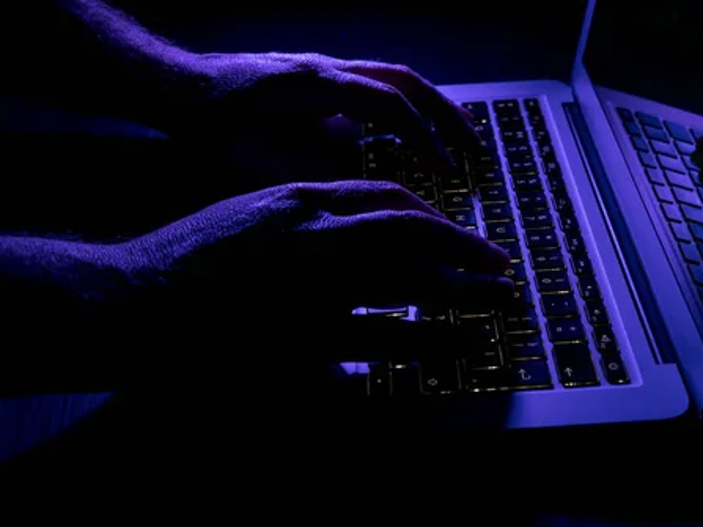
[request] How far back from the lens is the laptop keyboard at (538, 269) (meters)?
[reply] Close to 0.375 meters.
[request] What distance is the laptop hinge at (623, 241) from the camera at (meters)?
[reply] Its depth is about 0.391 meters.
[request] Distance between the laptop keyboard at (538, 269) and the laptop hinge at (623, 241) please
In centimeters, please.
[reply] My estimate is 5.1 centimeters.
